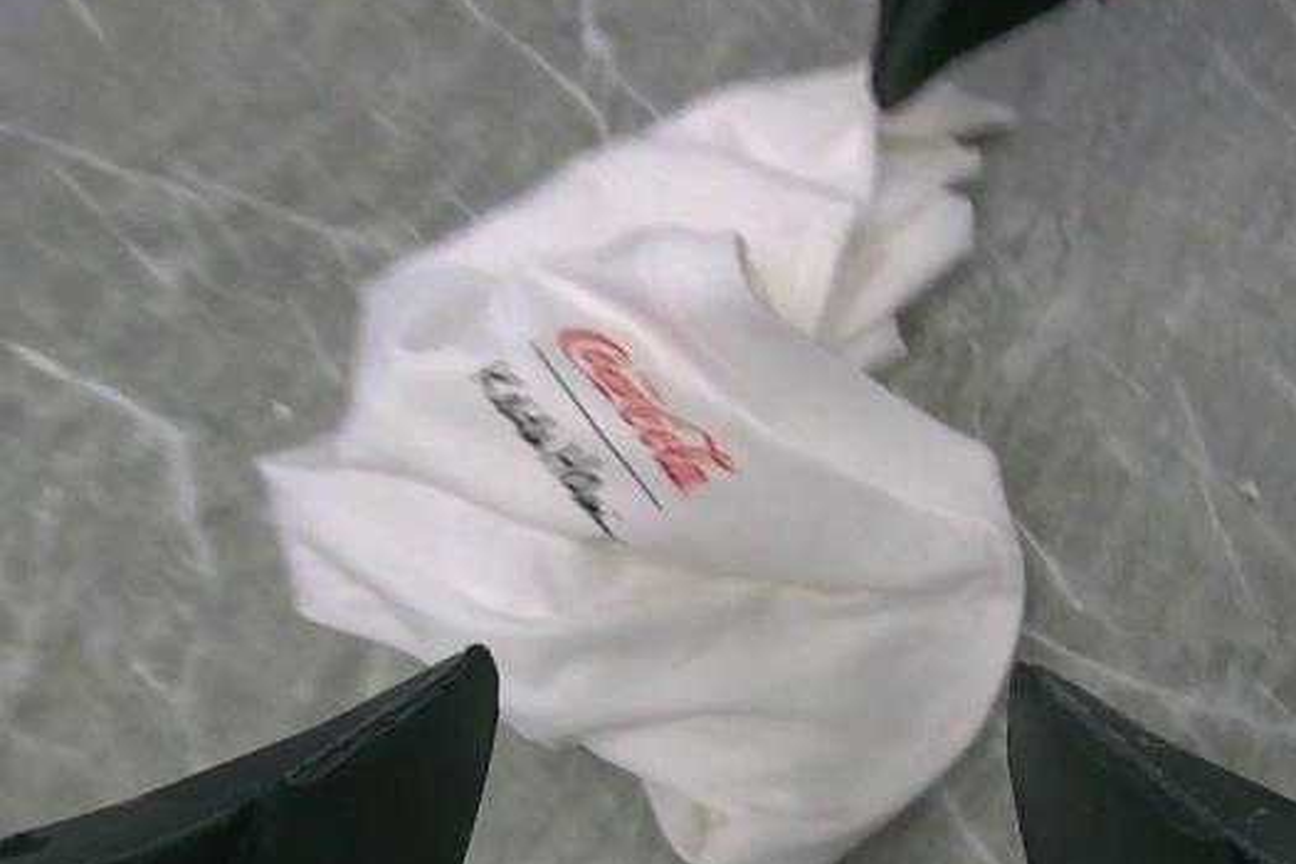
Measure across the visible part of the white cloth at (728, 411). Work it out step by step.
True size ≈ 23.4 cm
Edges: (457, 237), (1021, 598)
Size in the image = √((1021 − 457)² + (598 − 237)²) = 670 px
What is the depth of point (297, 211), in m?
0.429
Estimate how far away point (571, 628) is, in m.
0.298
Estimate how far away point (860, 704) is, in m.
0.315
